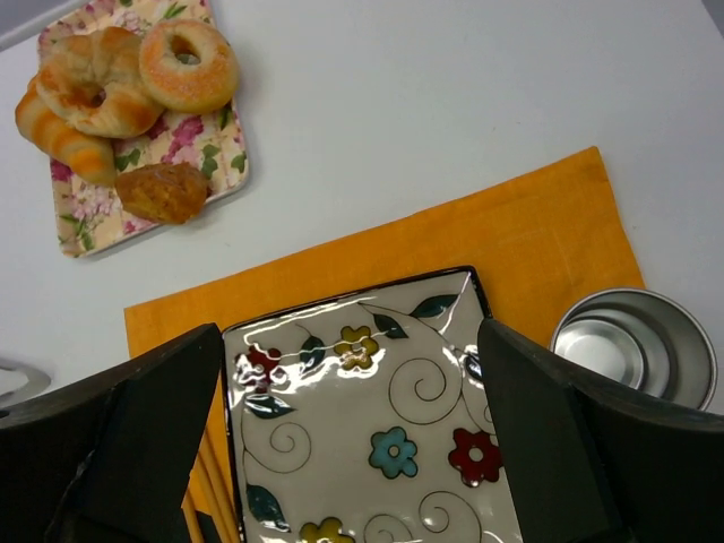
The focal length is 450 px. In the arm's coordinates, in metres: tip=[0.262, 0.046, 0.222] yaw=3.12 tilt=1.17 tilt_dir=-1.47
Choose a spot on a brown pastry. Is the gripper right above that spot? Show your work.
Brown pastry: at (162, 192)
Where the gripper would land: (428, 369)
Gap right in the picture ≈ -0.212 m
Gap up in the picture ≈ 0.149 m
Picture right, in the arm's axes = (cos(yaw), sin(yaw)) = (cos(3.12), sin(3.12)) = (-1.000, 0.022)
Picture up, in the arm's axes = (-sin(yaw), cos(yaw)) = (-0.022, -1.000)
Move = gap right × picture right + gap up × picture up = -0.212 × (-1.000, 0.022) + 0.149 × (-0.022, -1.000) = (0.209, -0.154) m
Goal = tip + move = (0.262, 0.046) + (0.209, -0.154) = (0.471, -0.108) m
Length of the move = √(0.209² + (-0.154)²) = 0.260 m
Lined up (within 0.02 m)? 0.260 ≥ 0.02, so no
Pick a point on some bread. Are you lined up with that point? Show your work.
Bread: at (92, 85)
Where the gripper would land: (428, 369)
Gap right in the picture ≈ -0.296 m
Gap up in the picture ≈ 0.267 m
Picture right, in the arm's axes = (cos(yaw), sin(yaw)) = (cos(3.12), sin(3.12)) = (-1.000, 0.022)
Picture up, in the arm's axes = (-sin(yaw), cos(yaw)) = (-0.022, -1.000)
Move = gap right × picture right + gap up × picture up = -0.296 × (-1.000, 0.022) + 0.267 × (-0.022, -1.000) = (0.290, -0.274) m
Goal = tip + move = (0.262, 0.046) + (0.290, -0.274) = (0.552, -0.228) m
Length of the move = √(0.290² + (-0.274)²) = 0.399 m
Lined up (within 0.02 m)? 0.399 ≥ 0.02, so no
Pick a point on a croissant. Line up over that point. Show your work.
Croissant: at (84, 153)
Where the gripper would land: (428, 369)
Gap right in the picture ≈ -0.312 m
Gap up in the picture ≈ 0.207 m
Picture right, in the arm's axes = (cos(yaw), sin(yaw)) = (cos(3.12), sin(3.12)) = (-1.000, 0.022)
Picture up, in the arm's axes = (-sin(yaw), cos(yaw)) = (-0.022, -1.000)
Move = gap right × picture right + gap up × picture up = -0.312 × (-1.000, 0.022) + 0.207 × (-0.022, -1.000) = (0.307, -0.214) m
Goal = tip + move = (0.262, 0.046) + (0.307, -0.214) = (0.569, -0.168) m
Length of the move = √(0.307² + (-0.214)²) = 0.374 m
Lined up before the move (within 0.02 m)? 0.374 ≥ 0.02, so no
